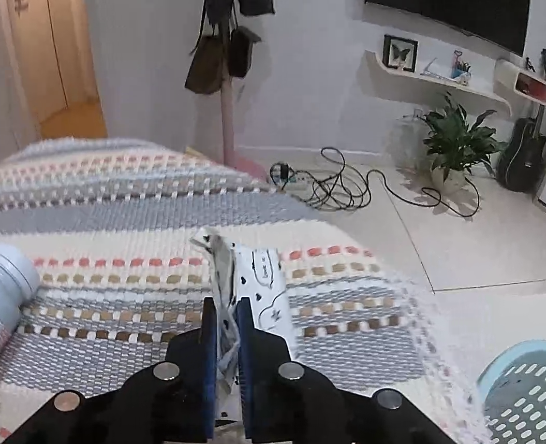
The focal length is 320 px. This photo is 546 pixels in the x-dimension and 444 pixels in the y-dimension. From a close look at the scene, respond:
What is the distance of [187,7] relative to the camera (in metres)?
1.212

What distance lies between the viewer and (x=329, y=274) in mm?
195

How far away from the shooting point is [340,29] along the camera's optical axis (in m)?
1.325

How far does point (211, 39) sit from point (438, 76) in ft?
3.931

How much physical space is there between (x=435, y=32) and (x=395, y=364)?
5.844 ft

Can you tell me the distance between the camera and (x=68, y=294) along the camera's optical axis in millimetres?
165

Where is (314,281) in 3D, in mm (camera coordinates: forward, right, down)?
(192, 26, 36)

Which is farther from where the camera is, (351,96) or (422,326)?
(351,96)

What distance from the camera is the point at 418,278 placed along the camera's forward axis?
3.847 feet

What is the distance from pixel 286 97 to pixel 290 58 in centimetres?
21.1

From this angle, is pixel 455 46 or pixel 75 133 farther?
pixel 75 133

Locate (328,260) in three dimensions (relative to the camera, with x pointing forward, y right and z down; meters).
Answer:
(0.203, 0.036, 0.024)

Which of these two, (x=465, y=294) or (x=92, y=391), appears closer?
(x=92, y=391)

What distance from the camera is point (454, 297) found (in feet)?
3.636

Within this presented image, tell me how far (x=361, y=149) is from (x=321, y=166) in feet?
0.927

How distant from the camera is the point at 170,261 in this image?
195mm

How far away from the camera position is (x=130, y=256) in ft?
0.636
